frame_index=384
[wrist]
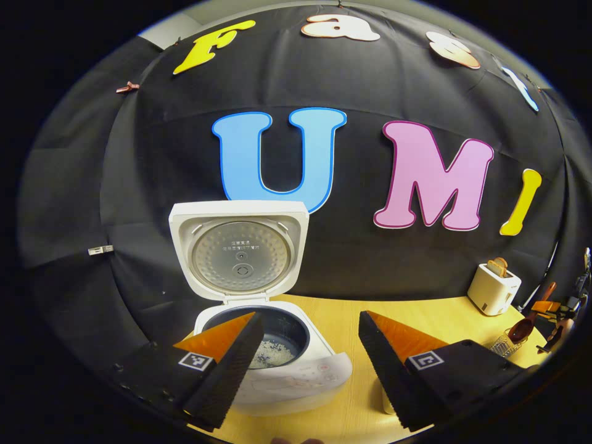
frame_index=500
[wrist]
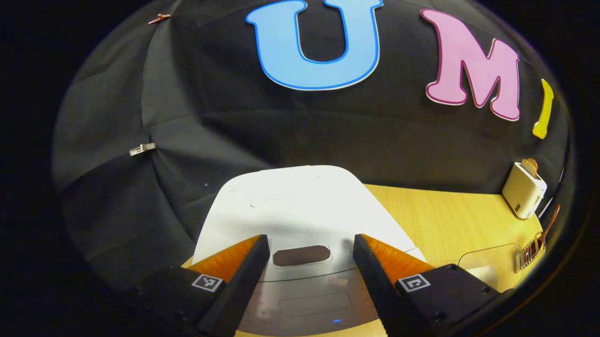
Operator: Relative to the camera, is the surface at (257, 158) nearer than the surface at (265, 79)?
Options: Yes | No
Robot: No
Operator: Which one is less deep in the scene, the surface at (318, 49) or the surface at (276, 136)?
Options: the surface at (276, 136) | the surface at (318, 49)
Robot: the surface at (318, 49)
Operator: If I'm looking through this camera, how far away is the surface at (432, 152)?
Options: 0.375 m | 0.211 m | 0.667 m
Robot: 0.375 m
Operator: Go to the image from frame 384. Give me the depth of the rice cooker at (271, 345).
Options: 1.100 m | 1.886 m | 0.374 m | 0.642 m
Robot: 0.374 m
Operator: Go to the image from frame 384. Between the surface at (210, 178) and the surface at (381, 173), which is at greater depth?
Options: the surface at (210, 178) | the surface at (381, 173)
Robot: the surface at (210, 178)
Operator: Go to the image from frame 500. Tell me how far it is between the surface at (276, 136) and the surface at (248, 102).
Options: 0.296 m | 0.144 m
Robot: 0.144 m
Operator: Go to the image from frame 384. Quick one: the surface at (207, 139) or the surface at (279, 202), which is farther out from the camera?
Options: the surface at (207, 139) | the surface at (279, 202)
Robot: the surface at (207, 139)
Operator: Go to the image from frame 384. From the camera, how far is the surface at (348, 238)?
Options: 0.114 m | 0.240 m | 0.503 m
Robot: 0.503 m
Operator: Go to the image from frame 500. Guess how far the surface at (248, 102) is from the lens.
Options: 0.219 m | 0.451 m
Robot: 0.451 m
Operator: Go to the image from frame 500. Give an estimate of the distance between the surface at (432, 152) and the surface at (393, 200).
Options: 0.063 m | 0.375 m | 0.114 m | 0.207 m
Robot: 0.207 m
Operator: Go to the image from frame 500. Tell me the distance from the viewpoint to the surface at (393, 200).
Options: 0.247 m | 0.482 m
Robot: 0.482 m
